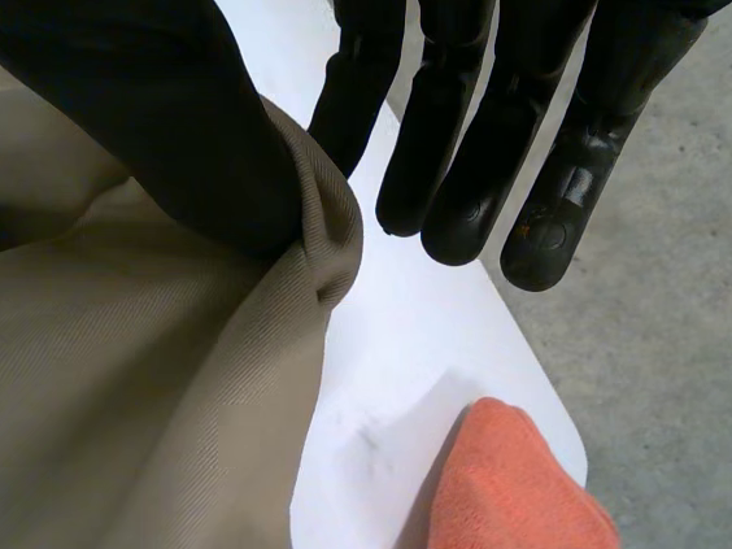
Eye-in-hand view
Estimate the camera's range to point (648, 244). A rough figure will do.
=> 58 centimeters
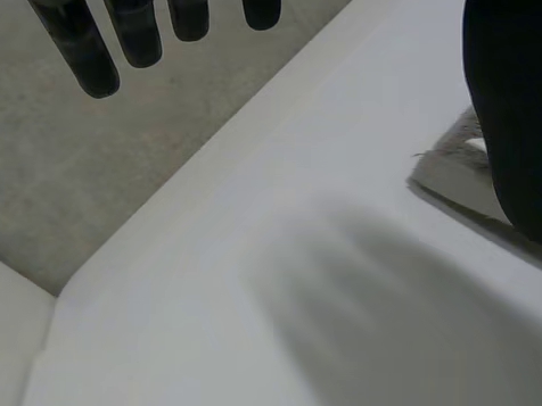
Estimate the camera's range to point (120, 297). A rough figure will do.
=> 49 centimeters
